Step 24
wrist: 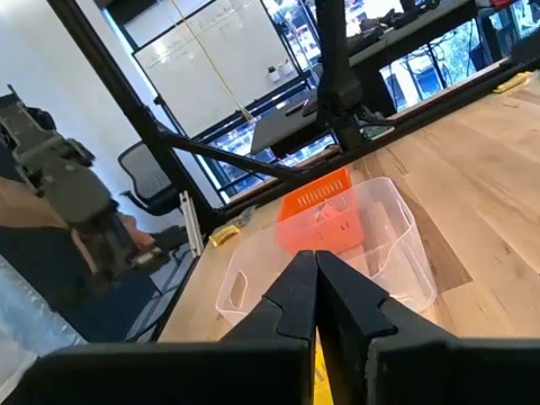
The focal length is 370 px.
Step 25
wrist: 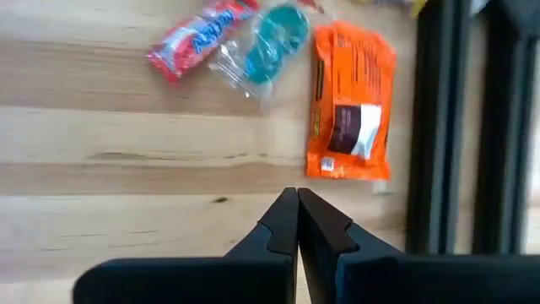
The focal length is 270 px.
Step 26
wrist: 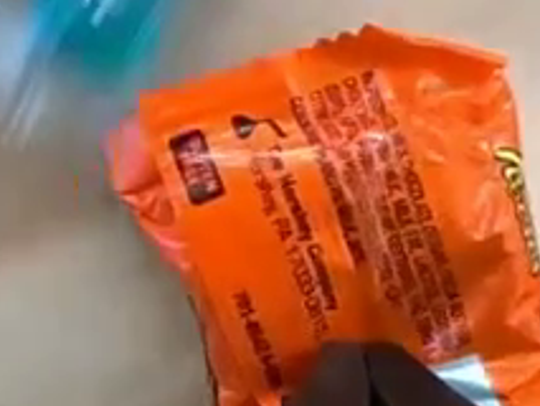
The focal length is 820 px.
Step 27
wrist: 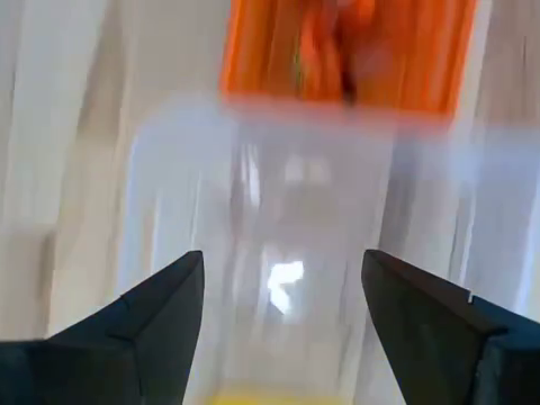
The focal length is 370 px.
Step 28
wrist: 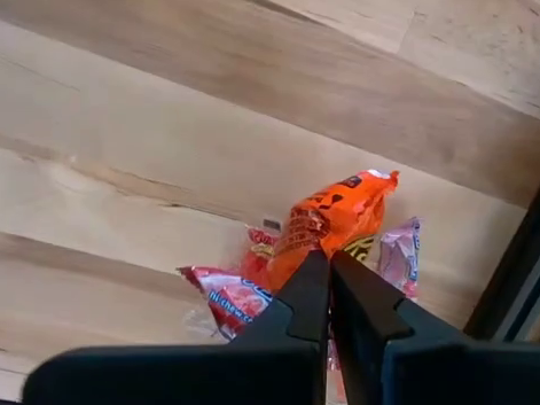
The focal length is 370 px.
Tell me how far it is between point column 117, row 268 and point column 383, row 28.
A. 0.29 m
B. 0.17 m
B
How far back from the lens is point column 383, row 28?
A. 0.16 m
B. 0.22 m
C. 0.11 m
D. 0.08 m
A
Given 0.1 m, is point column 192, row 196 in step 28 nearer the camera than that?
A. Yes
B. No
B
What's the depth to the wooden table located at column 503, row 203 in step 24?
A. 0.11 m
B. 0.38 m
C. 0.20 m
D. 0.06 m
B
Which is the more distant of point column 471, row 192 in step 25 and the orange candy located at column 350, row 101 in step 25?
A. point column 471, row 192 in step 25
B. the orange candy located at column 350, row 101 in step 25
A
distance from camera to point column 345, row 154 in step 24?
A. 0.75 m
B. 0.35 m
A
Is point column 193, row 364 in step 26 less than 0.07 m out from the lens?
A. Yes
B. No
B
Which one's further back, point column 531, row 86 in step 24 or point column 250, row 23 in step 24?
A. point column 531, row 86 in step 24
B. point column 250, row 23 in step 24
B
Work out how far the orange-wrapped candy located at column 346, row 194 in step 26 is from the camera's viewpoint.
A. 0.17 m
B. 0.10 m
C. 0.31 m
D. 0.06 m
B
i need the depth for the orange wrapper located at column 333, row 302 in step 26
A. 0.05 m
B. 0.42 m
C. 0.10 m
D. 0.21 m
C
